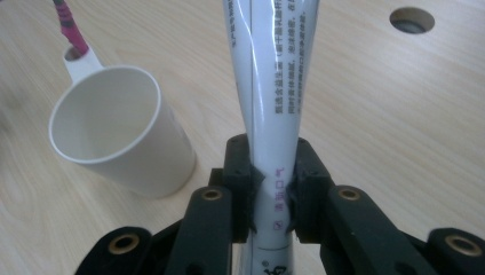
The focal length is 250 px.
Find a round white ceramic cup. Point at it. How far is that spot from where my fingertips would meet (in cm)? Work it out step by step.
Where the fingertips would meet: at (261, 151), depth ~ 11.2 cm
Round white ceramic cup: at (117, 133), depth ~ 21.6 cm
Ahead = object depth - fingertip depth = 21.6 - 11.2 = 10.4 cm
Right of the fingertips ~ -11.8 cm
Down from the fingertips ~ -1.0 cm
Total distance = sqrt(ahead**2 + right**2 + down**2) = sqrt(10.4**2 + (-11.8)**2 + (-1.0)**2) = 15.8 cm
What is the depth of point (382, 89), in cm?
26.2
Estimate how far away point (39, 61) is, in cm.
35.2
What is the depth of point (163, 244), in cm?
6.3
